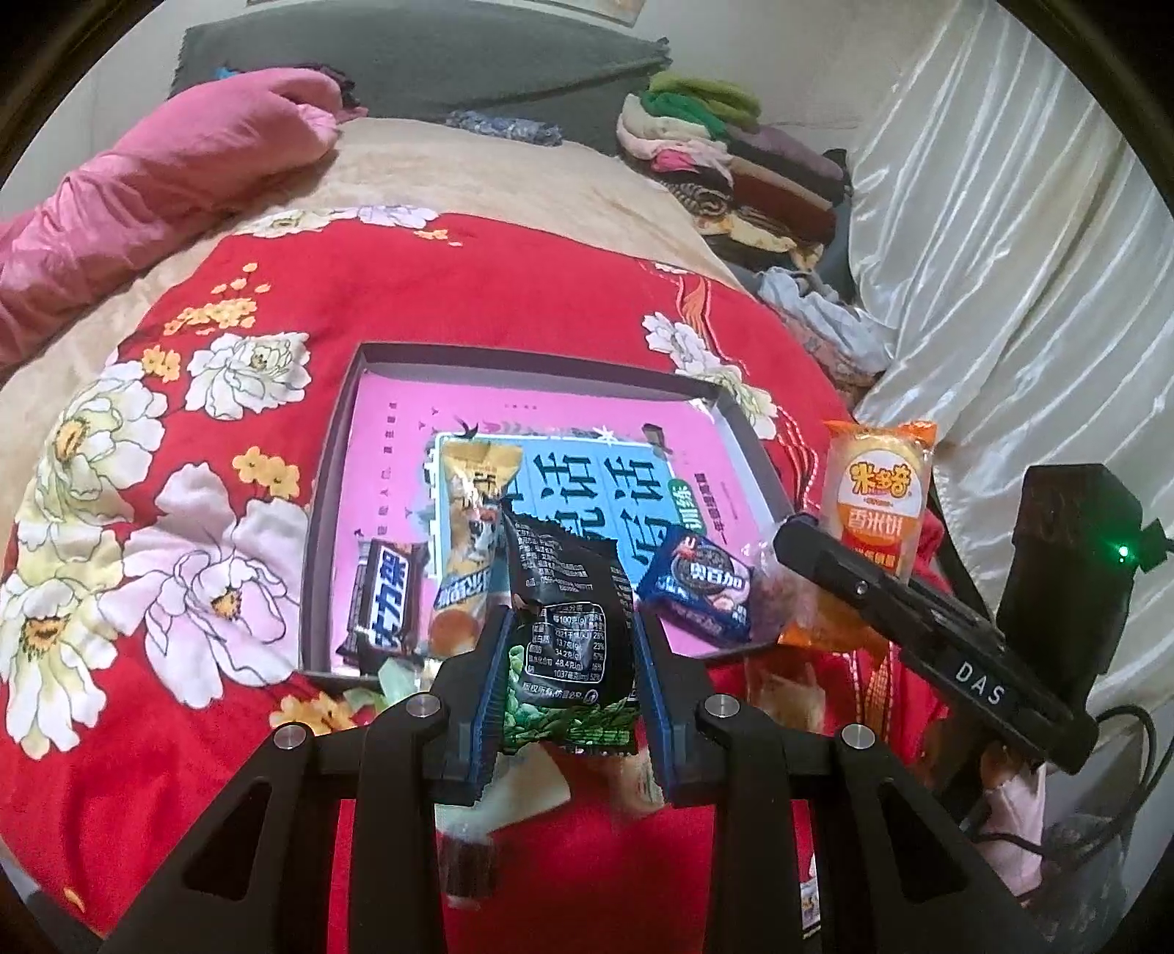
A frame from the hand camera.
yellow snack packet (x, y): (470, 529)
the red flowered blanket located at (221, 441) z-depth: 20.3 centimetres
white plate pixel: Not in frame
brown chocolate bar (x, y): (389, 599)
